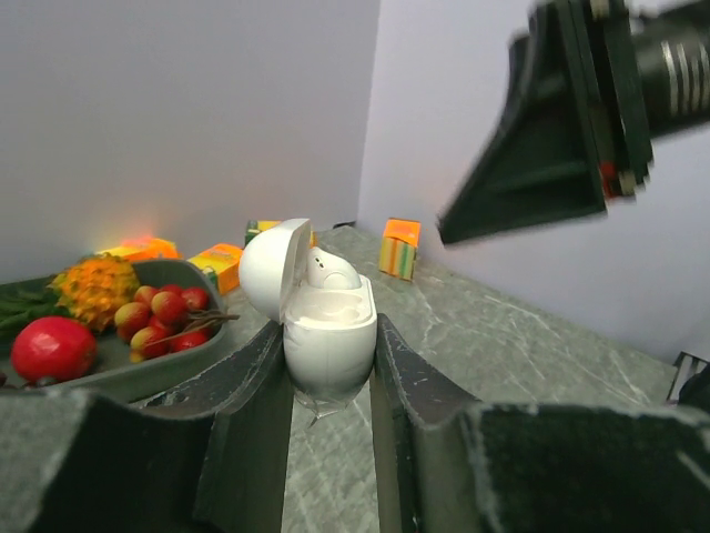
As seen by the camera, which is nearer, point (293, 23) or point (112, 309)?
point (112, 309)

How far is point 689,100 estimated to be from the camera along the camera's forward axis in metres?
0.196

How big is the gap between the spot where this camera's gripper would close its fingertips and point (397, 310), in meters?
0.596

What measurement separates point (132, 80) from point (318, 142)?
38.2 cm

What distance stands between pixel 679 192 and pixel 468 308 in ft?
1.169

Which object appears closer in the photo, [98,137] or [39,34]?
[39,34]

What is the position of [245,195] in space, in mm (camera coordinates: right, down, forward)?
(-212, -144, 855)

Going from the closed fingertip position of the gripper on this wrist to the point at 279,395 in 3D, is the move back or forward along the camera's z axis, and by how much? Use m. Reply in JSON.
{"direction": "back", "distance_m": 0.045}

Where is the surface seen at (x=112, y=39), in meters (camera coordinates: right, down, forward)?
(-0.335, -0.320, 0.597)

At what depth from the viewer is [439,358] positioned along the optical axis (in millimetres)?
632

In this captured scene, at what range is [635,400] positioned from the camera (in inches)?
23.11

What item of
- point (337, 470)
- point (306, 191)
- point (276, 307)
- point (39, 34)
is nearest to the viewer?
point (276, 307)

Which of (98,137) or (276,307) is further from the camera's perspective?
(98,137)

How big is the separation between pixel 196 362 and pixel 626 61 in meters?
0.492

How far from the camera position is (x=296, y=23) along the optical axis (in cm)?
77.5

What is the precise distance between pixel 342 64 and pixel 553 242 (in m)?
0.539

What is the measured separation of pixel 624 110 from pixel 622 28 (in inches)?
1.33

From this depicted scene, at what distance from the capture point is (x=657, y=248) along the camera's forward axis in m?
0.672

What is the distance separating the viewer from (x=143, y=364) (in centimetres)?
47.2

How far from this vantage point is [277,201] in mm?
913

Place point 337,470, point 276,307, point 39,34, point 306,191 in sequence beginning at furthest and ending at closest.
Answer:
point 306,191 → point 39,34 → point 337,470 → point 276,307

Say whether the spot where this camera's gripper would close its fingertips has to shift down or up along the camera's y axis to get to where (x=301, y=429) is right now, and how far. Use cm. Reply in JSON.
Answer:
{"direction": "down", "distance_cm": 16.4}

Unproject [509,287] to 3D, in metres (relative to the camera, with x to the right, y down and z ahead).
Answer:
(0.310, 0.035, 0.862)

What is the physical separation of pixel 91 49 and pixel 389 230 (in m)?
0.549

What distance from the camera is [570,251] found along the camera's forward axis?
0.763 m

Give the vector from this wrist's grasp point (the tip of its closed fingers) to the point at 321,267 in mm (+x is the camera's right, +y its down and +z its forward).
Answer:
(-4, -18, -12)

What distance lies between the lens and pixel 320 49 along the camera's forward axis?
2.718 feet
